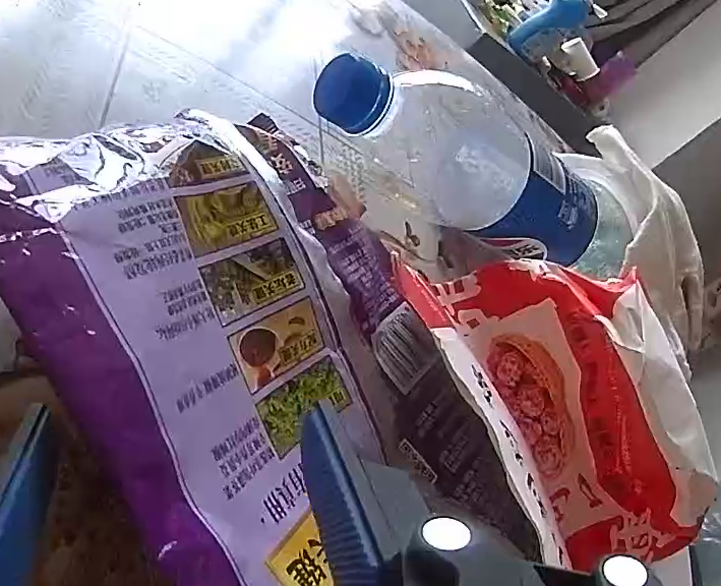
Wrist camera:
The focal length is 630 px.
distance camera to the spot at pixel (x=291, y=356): 15.3 centimeters
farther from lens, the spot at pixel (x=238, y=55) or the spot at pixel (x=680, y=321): The spot at pixel (x=680, y=321)
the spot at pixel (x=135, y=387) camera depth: 10.7 centimeters
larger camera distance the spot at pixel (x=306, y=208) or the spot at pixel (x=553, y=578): The spot at pixel (x=306, y=208)
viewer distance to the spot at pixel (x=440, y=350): 18.0 centimeters
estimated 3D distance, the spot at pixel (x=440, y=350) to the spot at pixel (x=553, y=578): 10.0 centimeters
